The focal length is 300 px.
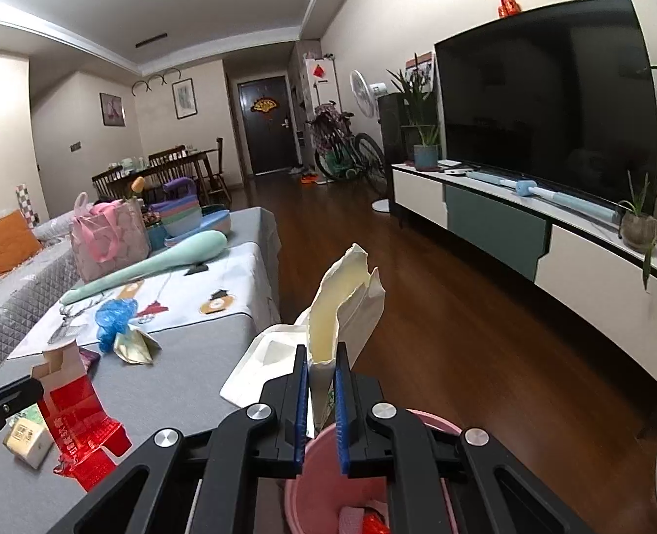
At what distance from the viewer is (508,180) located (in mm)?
961

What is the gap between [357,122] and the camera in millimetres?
2574

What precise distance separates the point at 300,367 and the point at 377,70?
2950 mm

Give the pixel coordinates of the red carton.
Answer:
(75, 416)

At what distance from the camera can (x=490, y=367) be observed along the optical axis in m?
0.76

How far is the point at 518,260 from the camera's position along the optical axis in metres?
0.87

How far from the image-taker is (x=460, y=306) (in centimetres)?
106.5

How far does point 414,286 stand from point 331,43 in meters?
3.74

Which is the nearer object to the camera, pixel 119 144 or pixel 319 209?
pixel 319 209

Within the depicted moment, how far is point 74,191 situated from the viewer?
97.25 inches

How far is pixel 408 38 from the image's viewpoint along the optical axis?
166.6cm

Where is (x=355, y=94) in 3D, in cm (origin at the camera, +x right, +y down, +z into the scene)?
(21.5, -130.9, 201.7)

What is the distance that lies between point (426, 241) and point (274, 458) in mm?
1724

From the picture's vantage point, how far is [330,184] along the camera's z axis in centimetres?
369.6

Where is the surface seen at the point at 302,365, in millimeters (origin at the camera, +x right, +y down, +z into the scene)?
(-9, 36, 105)

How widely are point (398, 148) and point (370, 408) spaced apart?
6.341 feet

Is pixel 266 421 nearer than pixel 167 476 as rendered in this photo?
No

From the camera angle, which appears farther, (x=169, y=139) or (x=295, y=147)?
(x=295, y=147)
